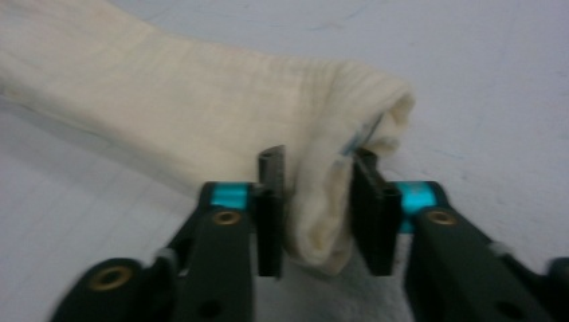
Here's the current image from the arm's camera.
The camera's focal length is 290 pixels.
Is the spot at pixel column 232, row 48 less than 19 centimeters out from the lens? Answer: yes
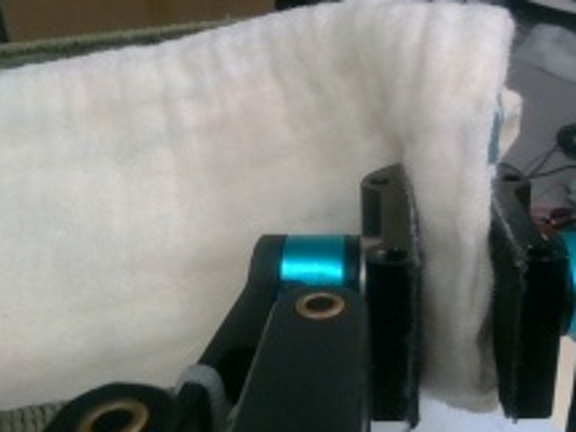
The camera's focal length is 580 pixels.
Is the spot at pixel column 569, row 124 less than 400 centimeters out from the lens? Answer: yes
